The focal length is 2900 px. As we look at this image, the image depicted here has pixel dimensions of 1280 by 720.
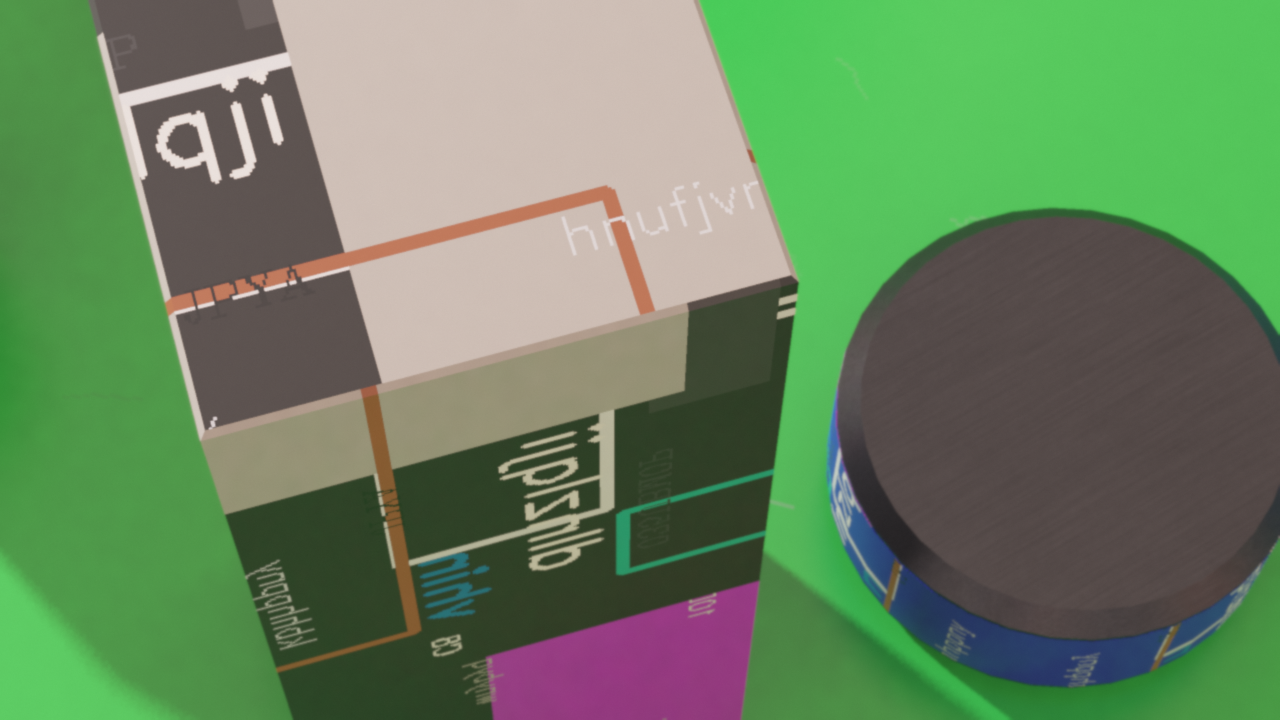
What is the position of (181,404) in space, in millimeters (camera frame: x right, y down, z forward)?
(-88, 9, 557)

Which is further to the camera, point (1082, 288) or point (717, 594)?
point (1082, 288)

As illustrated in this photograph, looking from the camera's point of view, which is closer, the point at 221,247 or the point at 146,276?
the point at 221,247

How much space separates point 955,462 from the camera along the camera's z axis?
516 mm

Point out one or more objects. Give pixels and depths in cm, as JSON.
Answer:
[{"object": "can", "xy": [1059, 446], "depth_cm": 51.7}]

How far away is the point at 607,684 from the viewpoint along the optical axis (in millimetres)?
459

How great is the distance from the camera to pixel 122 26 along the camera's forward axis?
14.00 inches

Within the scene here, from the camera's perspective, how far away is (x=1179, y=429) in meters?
0.519

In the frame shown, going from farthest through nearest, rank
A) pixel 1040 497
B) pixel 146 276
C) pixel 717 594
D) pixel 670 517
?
pixel 146 276, pixel 1040 497, pixel 717 594, pixel 670 517

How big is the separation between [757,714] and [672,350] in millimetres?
195

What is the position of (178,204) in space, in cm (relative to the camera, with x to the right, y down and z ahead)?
(-5.5, -1.9, 34.5)

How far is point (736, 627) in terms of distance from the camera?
1.484 ft

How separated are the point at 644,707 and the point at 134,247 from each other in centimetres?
15.9

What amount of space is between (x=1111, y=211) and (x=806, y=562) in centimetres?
9.7

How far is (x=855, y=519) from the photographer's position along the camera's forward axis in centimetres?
52.4

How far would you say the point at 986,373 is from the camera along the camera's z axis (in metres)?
0.523

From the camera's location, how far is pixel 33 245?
0.571 metres

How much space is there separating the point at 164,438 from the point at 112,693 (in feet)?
0.168
